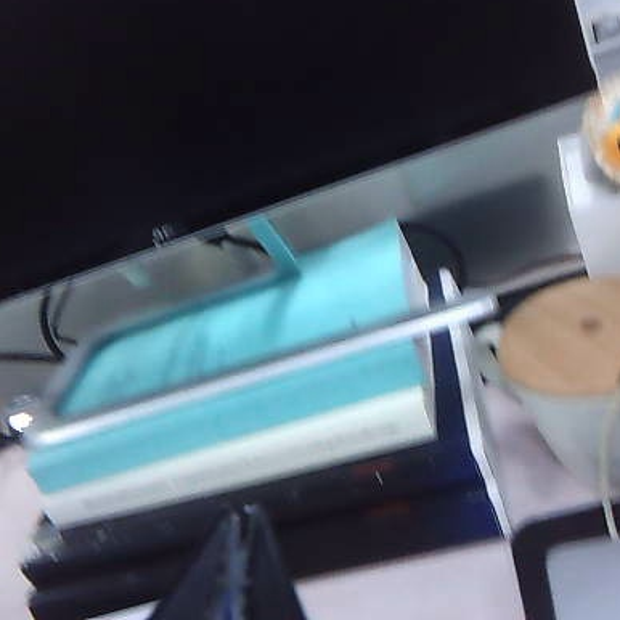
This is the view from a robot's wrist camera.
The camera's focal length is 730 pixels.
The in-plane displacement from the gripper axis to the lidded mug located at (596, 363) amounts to 14.5 centimeters to the right and 16.6 centimeters down.
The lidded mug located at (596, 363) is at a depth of 36.7 centimeters.
